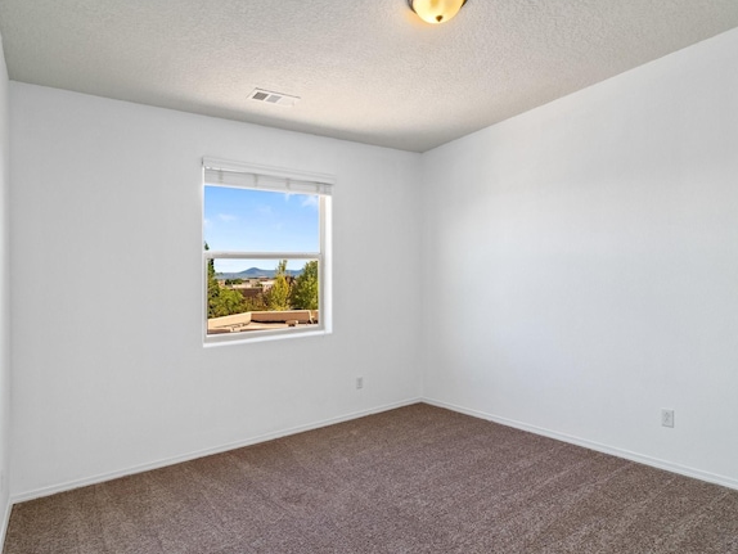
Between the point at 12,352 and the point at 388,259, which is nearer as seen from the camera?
the point at 12,352

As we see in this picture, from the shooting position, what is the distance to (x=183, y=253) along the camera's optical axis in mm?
3603

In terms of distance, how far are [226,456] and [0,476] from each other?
4.76 ft

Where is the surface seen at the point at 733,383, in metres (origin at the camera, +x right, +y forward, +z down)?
(2.16, 2.81, 0.63)

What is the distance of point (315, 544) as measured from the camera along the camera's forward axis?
7.70ft

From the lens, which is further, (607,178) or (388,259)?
(388,259)

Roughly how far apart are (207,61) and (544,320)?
307cm

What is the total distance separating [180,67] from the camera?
292cm

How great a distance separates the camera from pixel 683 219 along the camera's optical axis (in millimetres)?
3037

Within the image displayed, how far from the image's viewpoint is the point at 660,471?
10.1 feet

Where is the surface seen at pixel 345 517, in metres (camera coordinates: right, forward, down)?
(-0.13, 2.61, 1.33)

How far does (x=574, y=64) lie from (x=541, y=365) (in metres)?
2.24

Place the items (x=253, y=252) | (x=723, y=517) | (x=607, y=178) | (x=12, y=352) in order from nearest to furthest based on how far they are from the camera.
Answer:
(x=723, y=517) → (x=12, y=352) → (x=607, y=178) → (x=253, y=252)

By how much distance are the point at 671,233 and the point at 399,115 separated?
7.08ft

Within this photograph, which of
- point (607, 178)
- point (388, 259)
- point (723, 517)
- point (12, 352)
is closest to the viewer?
point (723, 517)

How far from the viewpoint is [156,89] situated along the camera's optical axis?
10.5ft

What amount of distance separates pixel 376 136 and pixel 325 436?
108 inches

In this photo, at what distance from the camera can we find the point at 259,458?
3522 millimetres

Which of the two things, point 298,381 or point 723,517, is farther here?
point 298,381

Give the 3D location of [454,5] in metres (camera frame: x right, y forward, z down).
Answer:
(0.40, 2.24, -1.27)

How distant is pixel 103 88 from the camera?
3153 mm

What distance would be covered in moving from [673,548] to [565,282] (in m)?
1.94

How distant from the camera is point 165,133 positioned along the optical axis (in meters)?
3.54
